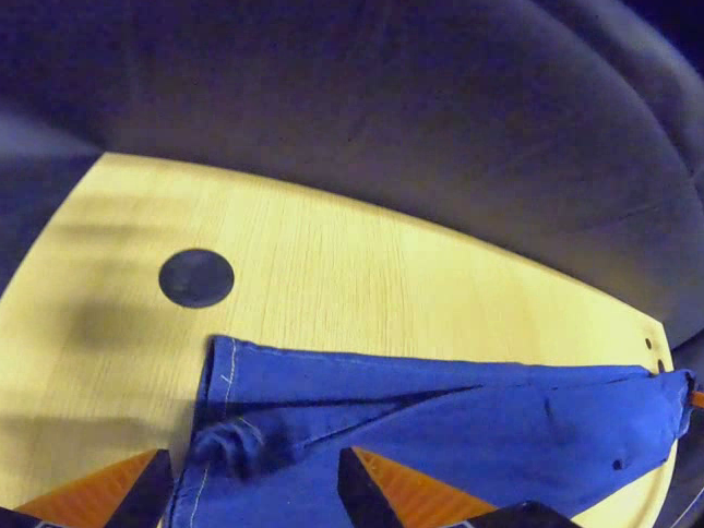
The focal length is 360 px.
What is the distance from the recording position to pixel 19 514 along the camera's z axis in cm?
3.8

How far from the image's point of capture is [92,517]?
0.055 meters

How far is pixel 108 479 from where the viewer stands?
0.268 ft

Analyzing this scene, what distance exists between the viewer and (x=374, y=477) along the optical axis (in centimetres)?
11.4

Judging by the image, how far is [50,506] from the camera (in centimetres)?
5.1

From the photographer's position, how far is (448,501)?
92mm
